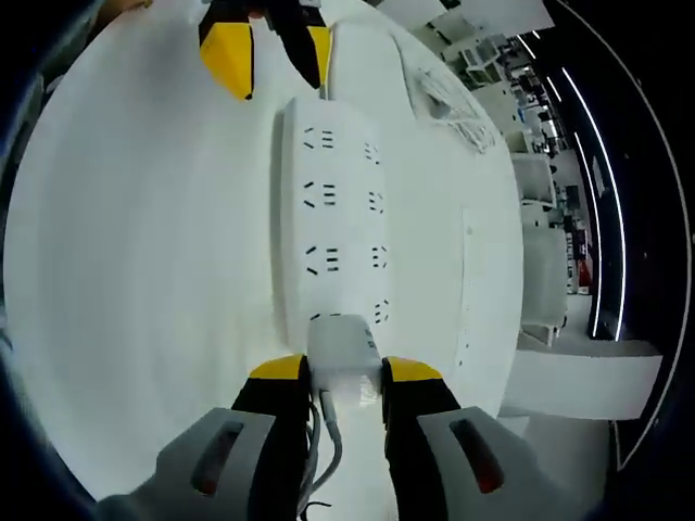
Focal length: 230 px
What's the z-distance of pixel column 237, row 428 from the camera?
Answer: 5 centimetres
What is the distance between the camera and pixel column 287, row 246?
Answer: 16 centimetres
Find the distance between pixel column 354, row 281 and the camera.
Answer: 17 centimetres
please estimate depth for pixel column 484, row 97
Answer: 176 centimetres
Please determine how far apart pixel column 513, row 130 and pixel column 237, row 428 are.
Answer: 260 centimetres
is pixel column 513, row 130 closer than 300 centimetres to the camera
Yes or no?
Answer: yes
